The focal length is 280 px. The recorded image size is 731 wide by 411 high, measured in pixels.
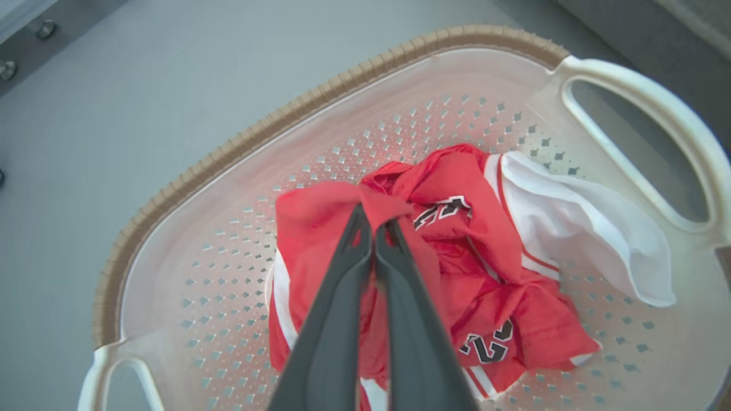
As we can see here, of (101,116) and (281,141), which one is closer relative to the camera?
(281,141)

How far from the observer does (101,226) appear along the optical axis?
0.353m

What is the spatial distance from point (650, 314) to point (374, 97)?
8.21 inches

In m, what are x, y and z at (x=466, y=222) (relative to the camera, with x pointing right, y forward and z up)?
(0.073, 0.202, -0.017)

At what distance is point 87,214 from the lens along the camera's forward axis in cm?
36.1

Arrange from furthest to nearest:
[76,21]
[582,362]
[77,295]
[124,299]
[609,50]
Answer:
1. [76,21]
2. [77,295]
3. [609,50]
4. [582,362]
5. [124,299]

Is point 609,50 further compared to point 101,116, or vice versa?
point 101,116

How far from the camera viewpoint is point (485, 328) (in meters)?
0.202

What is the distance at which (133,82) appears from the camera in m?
0.406

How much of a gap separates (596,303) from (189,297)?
0.275 meters

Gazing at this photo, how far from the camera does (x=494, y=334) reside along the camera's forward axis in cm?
21.0

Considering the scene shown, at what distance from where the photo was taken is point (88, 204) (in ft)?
1.195

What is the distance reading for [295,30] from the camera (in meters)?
0.387

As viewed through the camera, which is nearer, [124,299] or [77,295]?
[124,299]

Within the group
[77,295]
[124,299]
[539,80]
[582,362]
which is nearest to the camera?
[124,299]

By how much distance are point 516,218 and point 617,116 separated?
22.1 cm

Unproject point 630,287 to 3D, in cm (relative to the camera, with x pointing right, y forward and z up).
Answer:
(15.6, 15.9, -5.3)

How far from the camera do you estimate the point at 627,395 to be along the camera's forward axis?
0.488ft

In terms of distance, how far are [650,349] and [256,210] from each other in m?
0.256

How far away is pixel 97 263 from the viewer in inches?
13.45

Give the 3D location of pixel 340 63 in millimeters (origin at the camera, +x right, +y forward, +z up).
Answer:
(-34, 363, 176)

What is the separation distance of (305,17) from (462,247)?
0.377 meters

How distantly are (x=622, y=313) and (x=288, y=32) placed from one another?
1.522ft
